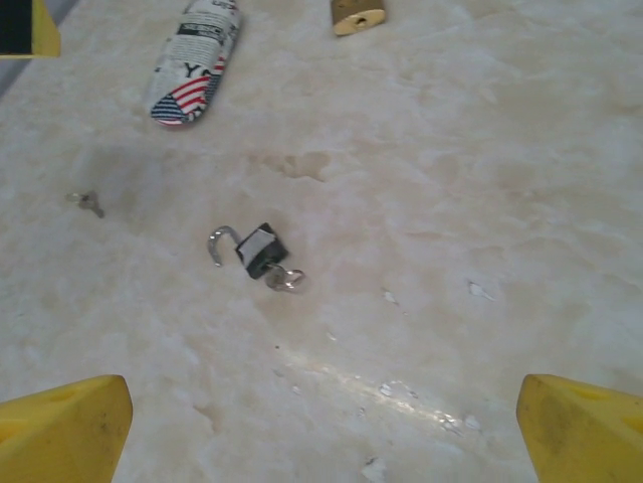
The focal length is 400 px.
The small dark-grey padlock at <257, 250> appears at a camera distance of 0.279m.
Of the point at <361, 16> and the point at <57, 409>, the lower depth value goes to the point at <57, 409>.
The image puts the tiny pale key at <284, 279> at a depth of 0.275m.
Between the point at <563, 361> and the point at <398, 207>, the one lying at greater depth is the point at <398, 207>.
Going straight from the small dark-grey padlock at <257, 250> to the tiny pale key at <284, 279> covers 0.028m.
